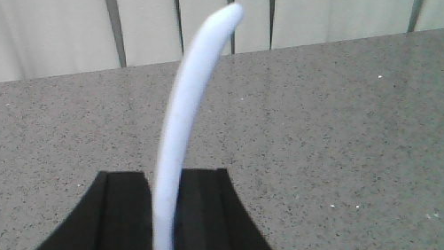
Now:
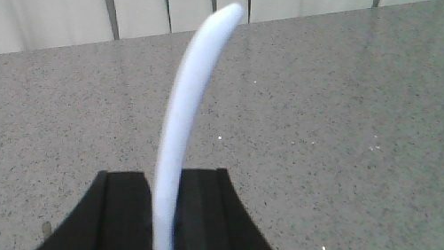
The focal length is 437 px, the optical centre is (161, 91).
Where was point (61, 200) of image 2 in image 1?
out of view
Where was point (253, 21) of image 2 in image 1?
[275, 47]
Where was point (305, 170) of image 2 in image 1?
[350, 242]
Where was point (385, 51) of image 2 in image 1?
[428, 86]
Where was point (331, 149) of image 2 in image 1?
[378, 213]
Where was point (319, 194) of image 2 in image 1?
out of view
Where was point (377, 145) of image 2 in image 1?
[433, 210]
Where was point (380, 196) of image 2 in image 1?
out of view
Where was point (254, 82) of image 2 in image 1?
[281, 123]
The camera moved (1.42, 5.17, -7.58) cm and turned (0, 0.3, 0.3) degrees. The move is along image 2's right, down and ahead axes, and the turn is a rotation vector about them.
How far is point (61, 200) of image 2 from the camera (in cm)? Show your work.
Match in image 1: out of view, so can't triangulate
Estimated depth ~ 48.8 cm
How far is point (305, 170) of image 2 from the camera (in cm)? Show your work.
Match in image 1: (350, 242)
Lens distortion: small
Corrected for the turn = (350, 242) rotated by (0, -0.3, -0.3) degrees = (348, 241)
Shift in y = 241 - 170 = 71 px
Pixels from centre = 241 - 91 = 150 px
Depth = (focal length * move down - pixels from centre * move ahead) / shift = (437 * 5.17 - 150 * (-7.58)) / 71 = (2259.29 - (-1137)) / 71 = 3396.29 / 71 = 47.8 cm
